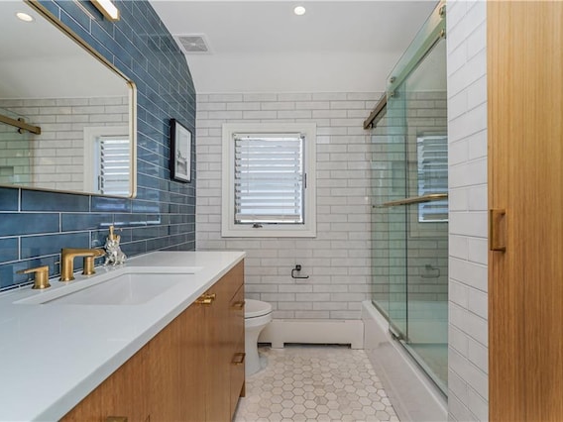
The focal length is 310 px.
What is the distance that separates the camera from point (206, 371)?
116 cm

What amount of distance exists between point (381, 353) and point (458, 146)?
163cm

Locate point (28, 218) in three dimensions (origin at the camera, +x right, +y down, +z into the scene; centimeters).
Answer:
(-85, 2, 103)

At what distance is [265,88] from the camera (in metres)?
2.79

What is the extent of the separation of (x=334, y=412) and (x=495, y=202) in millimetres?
1568

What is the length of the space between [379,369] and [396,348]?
45 centimetres

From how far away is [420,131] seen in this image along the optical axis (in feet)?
5.75

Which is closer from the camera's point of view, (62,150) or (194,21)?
(62,150)

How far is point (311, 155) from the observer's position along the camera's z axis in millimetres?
2795

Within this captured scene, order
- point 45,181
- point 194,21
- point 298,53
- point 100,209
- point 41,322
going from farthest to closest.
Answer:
point 298,53 > point 194,21 > point 100,209 > point 45,181 > point 41,322

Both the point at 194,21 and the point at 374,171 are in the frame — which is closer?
the point at 194,21

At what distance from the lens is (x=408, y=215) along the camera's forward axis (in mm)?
1958

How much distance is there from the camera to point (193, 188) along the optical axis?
9.16 feet

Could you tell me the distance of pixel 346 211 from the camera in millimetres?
2801

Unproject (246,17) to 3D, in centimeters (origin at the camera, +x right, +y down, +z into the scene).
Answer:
(-25, -137, 217)

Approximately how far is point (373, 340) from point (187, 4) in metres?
2.76

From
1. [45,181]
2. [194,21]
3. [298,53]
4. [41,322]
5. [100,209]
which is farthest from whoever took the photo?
[298,53]

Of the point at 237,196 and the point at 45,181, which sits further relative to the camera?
the point at 237,196

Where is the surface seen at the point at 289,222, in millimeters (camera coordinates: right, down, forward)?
(77, 105, 2842)

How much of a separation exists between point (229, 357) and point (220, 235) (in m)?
1.42

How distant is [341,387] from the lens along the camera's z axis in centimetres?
209

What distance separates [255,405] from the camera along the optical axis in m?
1.89

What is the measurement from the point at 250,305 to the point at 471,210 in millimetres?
1746
